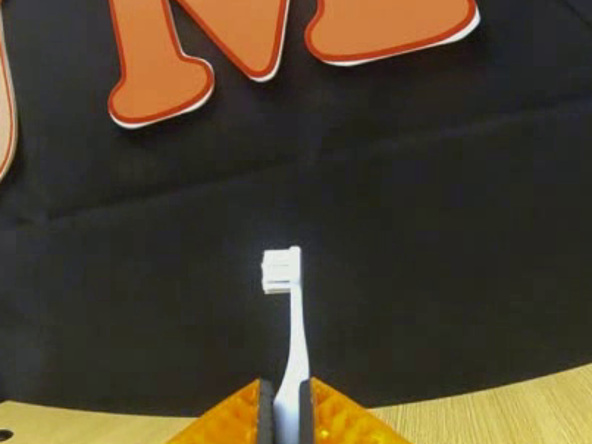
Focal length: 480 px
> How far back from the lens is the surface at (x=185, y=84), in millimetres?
It's about 385 millimetres away.
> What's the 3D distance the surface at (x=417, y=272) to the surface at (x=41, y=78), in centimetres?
Estimated: 43 centimetres.
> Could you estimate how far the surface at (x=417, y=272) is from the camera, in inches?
Estimated at 15 inches.
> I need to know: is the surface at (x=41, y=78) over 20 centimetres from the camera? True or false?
True
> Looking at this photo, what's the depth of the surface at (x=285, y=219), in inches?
It's about 16 inches away.
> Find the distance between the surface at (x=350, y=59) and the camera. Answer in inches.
Close to 14 inches.
